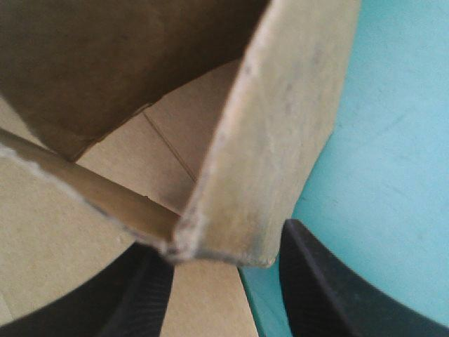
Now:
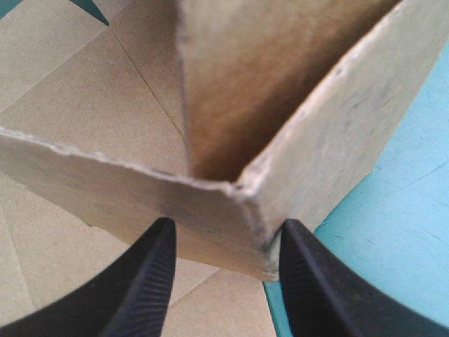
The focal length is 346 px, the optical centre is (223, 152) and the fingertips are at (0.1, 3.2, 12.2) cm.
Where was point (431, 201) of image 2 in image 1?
[391, 155]
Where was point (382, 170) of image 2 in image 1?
[343, 128]
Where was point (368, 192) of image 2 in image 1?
[334, 152]
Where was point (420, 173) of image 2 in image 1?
[380, 128]
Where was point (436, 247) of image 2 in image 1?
[397, 200]
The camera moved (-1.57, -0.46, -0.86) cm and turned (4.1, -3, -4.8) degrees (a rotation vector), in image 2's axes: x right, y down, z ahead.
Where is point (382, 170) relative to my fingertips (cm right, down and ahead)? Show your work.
Match in image 1: (343, 128)
Lens distortion: small
Without the rotation = (343, 128) rotated by (-4.1, 3, 4.8) degrees = (364, 164)
Parallax in x = 364 - 382 = -18 px
Pixels from centre = 364 - 223 = 141 px
Depth = (focal length * move right - pixels from centre * move ahead) / parallax = (346 * (-1.57) - 141 * (-0.86)) / (-18) = (-543.22 - (-121.26)) / (-18) = -421.96 / (-18) = 23.4 cm
Right of the camera: about 10.6 cm
Down from the camera: about 1.3 cm
From the fingertips = (right, down, depth) - fingertips = (10.6, 1.3, 23.4) - (0.1, 3.2, 12.2) = (10.5, -1.9, 11.2) cm
If I closed now, would that point be between the fingertips? no
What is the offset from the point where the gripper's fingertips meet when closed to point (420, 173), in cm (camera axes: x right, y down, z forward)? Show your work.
Match in image 1: (380, 128)
Lens distortion: small
Without the rotation = (380, 128) rotated by (-4.1, 3, 4.8) degrees = (403, 167)
Parallax in x = 403 - 420 = -17 px
Pixels from centre = 403 - 223 = 180 px
Depth = (focal length * move right - pixels from centre * move ahead) / parallax = (346 * (-1.57) - 180 * (-0.86)) / (-17) = (-543.22 - (-154.8)) / (-17) = -388.42 / (-17) = 22.8 cm
Right of the camera: about 12.8 cm
Down from the camera: about 1.4 cm
From the fingertips = (right, down, depth) - fingertips = (12.8, 1.4, 22.8) - (0.1, 3.2, 12.2) = (12.7, -1.8, 10.6) cm
If I closed now, would that point be between the fingertips? no
